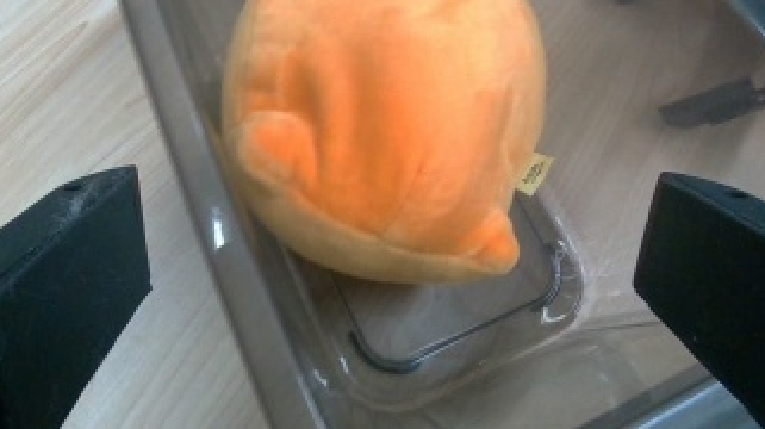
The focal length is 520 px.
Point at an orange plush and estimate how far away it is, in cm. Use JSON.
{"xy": [387, 75], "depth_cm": 15.6}
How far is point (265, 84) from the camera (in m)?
0.169
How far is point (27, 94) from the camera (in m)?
0.272
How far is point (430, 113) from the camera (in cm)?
15.4
